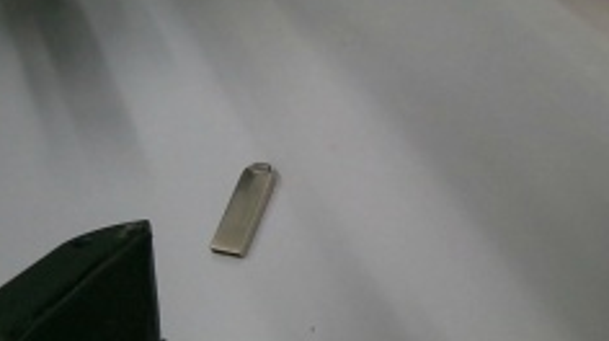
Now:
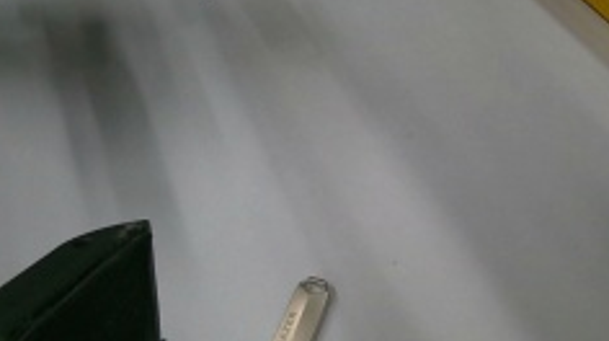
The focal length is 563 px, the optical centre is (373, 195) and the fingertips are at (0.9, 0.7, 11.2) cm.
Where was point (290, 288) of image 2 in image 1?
[236, 174]
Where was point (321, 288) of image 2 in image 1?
[265, 170]
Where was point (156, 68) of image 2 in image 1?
[106, 7]
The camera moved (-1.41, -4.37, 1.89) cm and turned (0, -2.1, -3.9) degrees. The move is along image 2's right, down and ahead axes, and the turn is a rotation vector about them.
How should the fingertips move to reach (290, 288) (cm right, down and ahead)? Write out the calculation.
Same point in image 1: (236, 174)
Lens distortion: small
With the camera's turn undone = (236, 174) rotated by (0, 2.1, 3.9) degrees = (259, 166)
Parallax in y = 166 - 288 = -122 px
Pixels from centre = 166 - 195 = -29 px
Depth = (focal length * move down - pixels from centre * move ahead) / parallax = (563 * (-4.37) - (-29) * 1.89) / (-122) = (-2460.31 - (-54.81)) / (-122) = -2405.5 / (-122) = 19.7 cm
Right of the camera = (x - centre x) * depth / focal length = (290 - 373) * 19.7 / 563 = -2.9 cm
Down from the camera = (y - centre y) * depth / focal length = (288 - 195) * 19.7 / 563 = 3.3 cm
Offset = (right, down, depth) - fingertips = (-2.9, 3.3, 19.7) - (0.9, 0.7, 11.2) = (-3.8, 2.6, 8.5) cm
Between the fingers? no
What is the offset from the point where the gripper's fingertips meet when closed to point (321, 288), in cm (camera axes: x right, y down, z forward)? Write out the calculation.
Same point in image 1: (265, 170)
Lens distortion: small
With the camera's turn undone = (265, 170) rotated by (0, 2.1, 3.9) degrees = (288, 164)
Parallax in y = 164 - 288 = -124 px
Pixels from centre = 164 - 195 = -31 px
Depth = (focal length * move down - pixels from centre * move ahead) / parallax = (563 * (-4.37) - (-31) * 1.89) / (-124) = (-2460.31 - (-58.59)) / (-124) = -2401.72 / (-124) = 19.4 cm
Right of the camera = (x - centre x) * depth / focal length = (321 - 373) * 19.4 / 563 = -1.8 cm
Down from the camera = (y - centre y) * depth / focal length = (288 - 195) * 19.4 / 563 = 3.2 cm
Offset = (right, down, depth) - fingertips = (-1.8, 3.2, 19.4) - (0.9, 0.7, 11.2) = (-2.7, 2.5, 8.2) cm
Between the fingers? no
